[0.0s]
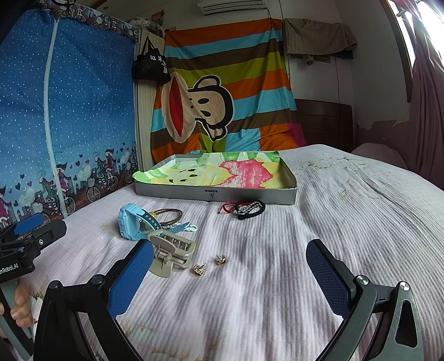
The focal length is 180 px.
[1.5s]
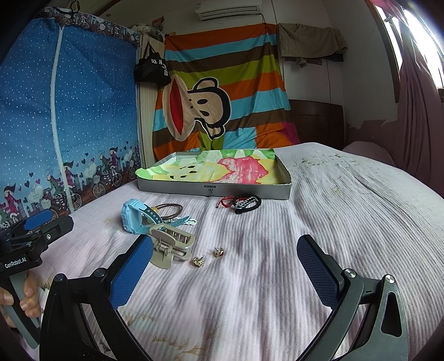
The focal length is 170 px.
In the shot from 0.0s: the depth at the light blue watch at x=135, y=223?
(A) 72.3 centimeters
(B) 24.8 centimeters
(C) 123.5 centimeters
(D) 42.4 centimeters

B

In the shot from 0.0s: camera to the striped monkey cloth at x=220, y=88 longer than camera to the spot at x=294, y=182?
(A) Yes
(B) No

A

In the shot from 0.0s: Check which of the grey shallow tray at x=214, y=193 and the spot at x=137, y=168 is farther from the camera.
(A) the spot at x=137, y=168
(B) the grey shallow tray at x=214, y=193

A

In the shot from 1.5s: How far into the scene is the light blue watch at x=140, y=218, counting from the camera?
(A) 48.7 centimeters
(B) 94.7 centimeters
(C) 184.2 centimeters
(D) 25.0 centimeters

D

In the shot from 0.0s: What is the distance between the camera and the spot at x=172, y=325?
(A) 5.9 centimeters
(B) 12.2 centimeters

B

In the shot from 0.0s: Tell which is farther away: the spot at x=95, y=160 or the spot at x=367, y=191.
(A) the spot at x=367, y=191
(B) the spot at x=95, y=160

B

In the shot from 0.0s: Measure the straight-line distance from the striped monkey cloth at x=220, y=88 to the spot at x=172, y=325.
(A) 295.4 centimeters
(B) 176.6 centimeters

B

